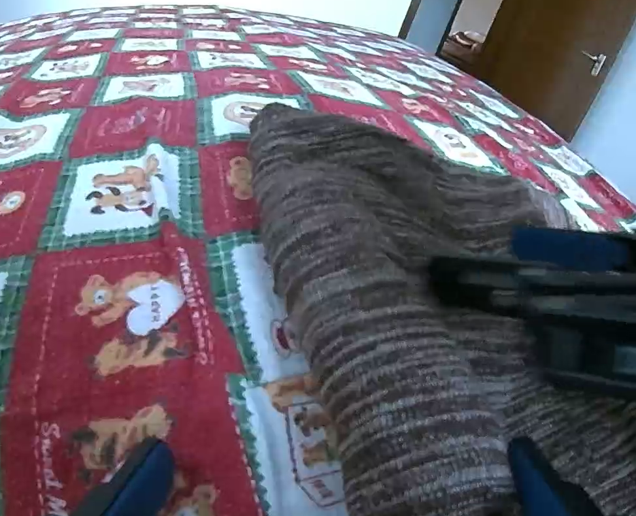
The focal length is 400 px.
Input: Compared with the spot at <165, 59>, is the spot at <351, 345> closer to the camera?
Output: Yes.
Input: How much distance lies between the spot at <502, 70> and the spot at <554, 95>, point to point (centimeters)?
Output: 46.7 centimetres.
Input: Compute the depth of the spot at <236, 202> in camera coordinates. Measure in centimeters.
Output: 20.4 centimetres.
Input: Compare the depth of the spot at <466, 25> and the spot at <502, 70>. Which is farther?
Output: The spot at <466, 25>.
